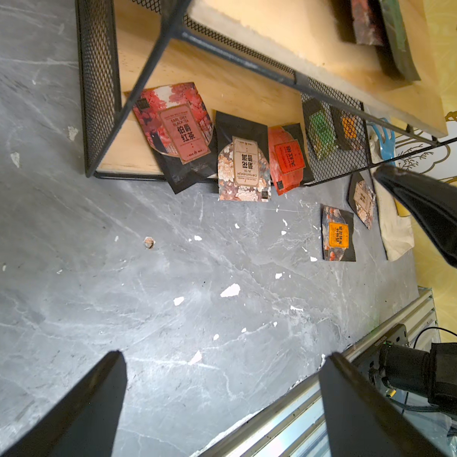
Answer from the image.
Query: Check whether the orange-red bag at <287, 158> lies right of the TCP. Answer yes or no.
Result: yes
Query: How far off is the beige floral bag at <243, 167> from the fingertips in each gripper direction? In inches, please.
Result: right by 1.1in, then up by 0.4in, then forward by 8.5in
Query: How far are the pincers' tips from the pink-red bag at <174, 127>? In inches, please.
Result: 7.9in
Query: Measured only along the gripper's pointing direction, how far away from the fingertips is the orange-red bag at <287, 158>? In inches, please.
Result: 10.5in
